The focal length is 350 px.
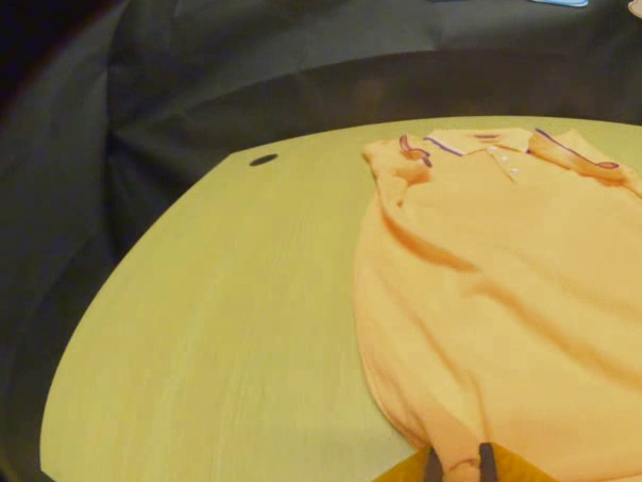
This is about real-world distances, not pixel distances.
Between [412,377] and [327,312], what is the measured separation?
0.095 meters

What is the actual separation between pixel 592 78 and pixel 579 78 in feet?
0.113

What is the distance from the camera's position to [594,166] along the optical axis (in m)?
0.307

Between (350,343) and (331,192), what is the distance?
27.5 cm

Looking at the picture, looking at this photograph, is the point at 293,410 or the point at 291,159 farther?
the point at 291,159

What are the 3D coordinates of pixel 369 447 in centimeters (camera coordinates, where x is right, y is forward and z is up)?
(1.6, 14.7, -12.0)

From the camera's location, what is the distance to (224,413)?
0.197 meters

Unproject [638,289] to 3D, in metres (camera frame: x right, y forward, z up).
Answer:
(0.224, 0.163, -0.031)

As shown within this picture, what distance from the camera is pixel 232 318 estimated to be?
0.908 feet

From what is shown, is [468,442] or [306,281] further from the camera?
[306,281]

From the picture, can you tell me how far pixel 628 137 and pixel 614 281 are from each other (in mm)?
559

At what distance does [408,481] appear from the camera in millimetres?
91

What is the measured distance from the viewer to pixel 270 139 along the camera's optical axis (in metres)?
0.861

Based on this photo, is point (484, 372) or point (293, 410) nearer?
point (484, 372)

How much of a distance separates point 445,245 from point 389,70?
2.037 feet

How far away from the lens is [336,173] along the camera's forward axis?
50.2 centimetres

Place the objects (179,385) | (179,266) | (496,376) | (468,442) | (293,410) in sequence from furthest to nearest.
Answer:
1. (179,266)
2. (179,385)
3. (293,410)
4. (496,376)
5. (468,442)

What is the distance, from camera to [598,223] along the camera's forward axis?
0.242 metres

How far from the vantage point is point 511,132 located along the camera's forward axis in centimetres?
49.1

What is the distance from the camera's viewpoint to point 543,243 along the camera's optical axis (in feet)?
0.789

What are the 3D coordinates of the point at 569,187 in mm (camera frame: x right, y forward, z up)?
(270, 309, 83)

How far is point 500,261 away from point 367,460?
0.616 feet

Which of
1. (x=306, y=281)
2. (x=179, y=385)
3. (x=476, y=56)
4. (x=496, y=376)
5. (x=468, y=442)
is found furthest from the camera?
(x=476, y=56)
